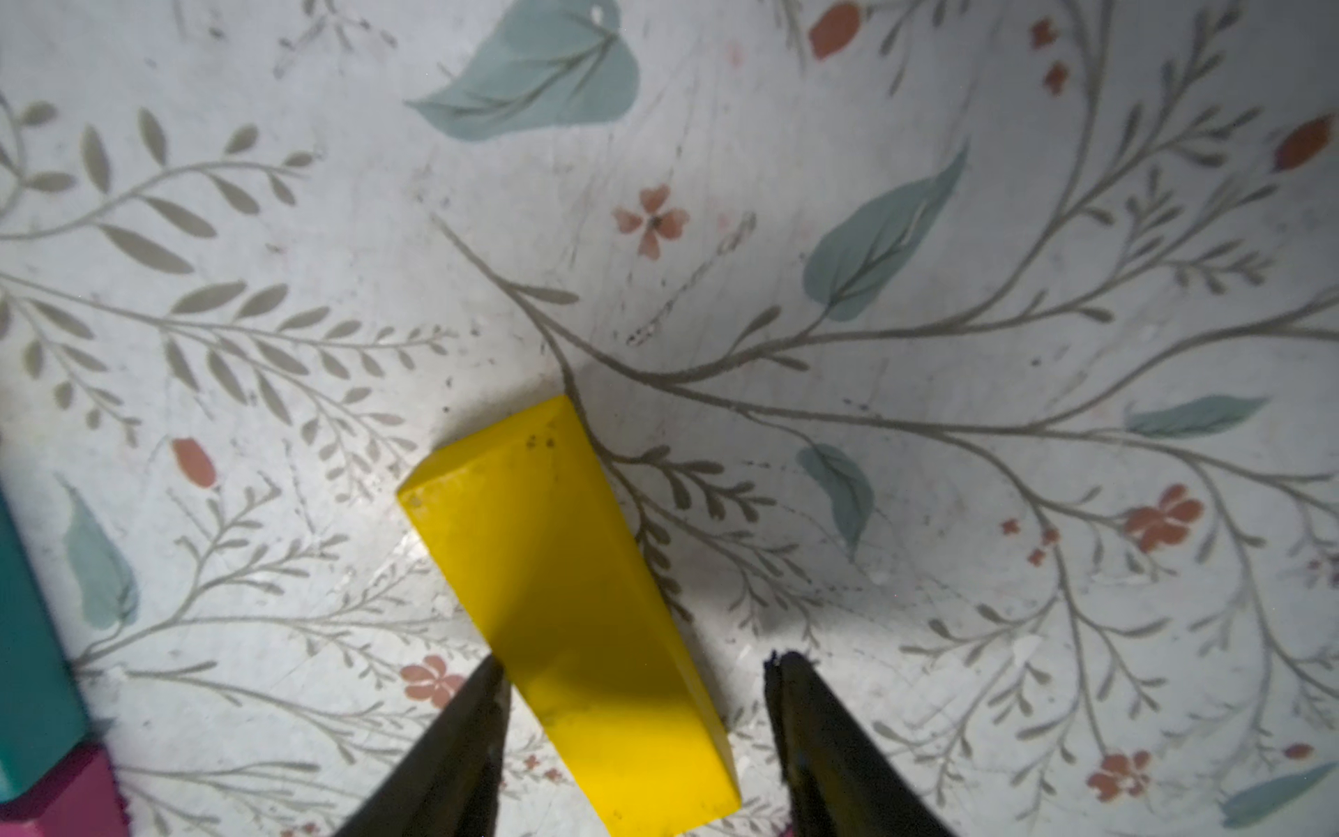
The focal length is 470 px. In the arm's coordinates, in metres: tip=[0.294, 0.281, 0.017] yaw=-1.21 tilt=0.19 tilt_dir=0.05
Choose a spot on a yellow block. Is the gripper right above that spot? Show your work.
Yellow block: pixel (509, 501)
Spot straight below the gripper: (653, 678)
Error right in the picture ≈ -0.023 m
Error up in the picture ≈ 0.041 m
Picture right, in the arm's axes = (cos(yaw), sin(yaw)) = (cos(-1.21), sin(-1.21)) = (0.353, -0.936)
Picture up, in the arm's axes = (-sin(yaw), cos(yaw)) = (0.936, 0.353)
Move = error right * picture right + error up * picture up = -0.023 * (0.353, -0.936) + 0.041 * (0.936, 0.353) = (0.030, 0.036) m
Goal = tip + move = (0.294, 0.281) + (0.030, 0.036) = (0.324, 0.317) m
Distance to move = sqrt(0.030^2 + 0.036^2) = 0.047 m
Lined up (within 0.02 m)? 0.047 >= 0.02, so no
